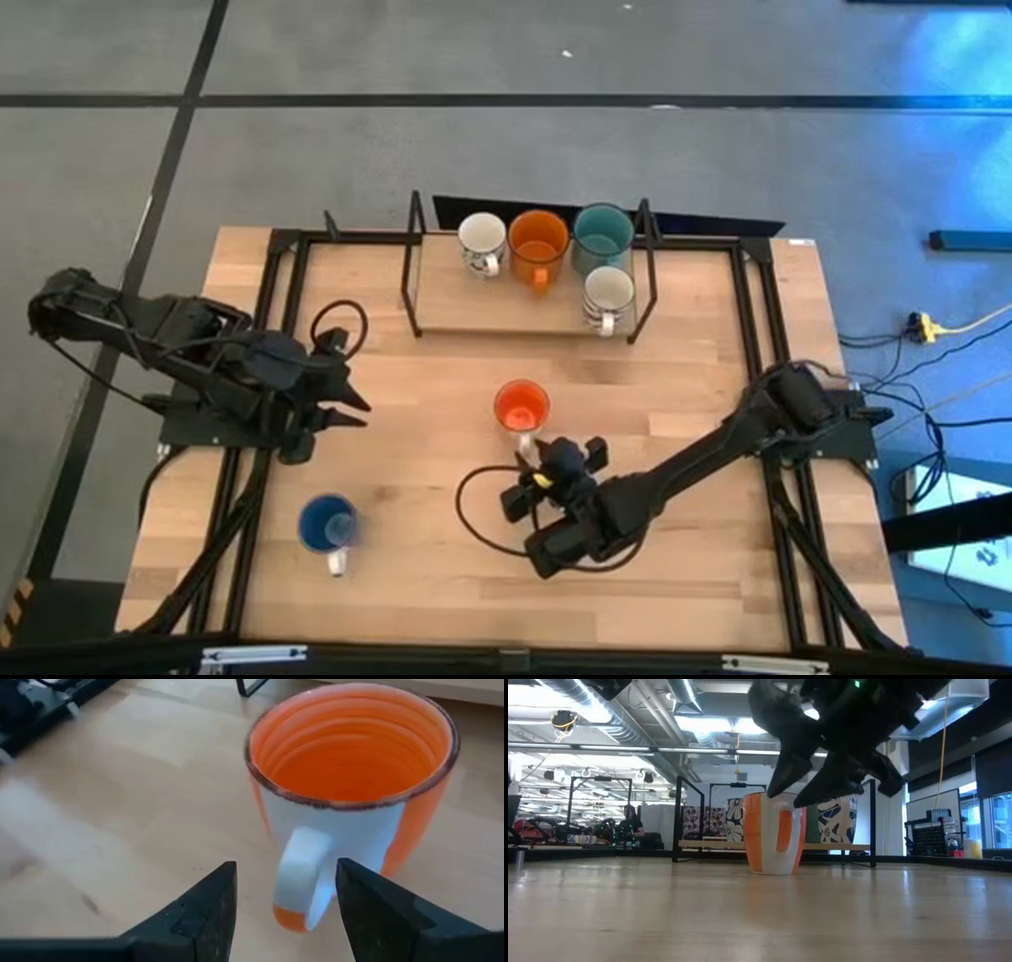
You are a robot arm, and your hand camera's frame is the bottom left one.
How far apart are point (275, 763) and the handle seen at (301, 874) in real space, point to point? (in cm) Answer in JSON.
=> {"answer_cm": 7.0}
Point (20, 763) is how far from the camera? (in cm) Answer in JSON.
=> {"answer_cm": 37.6}
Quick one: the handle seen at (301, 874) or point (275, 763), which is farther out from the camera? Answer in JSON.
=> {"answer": "point (275, 763)"}
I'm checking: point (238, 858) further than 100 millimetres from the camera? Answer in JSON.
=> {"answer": true}
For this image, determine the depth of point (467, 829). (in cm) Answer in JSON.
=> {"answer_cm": 20.2}
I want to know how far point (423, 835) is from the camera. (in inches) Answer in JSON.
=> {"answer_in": 8.1}
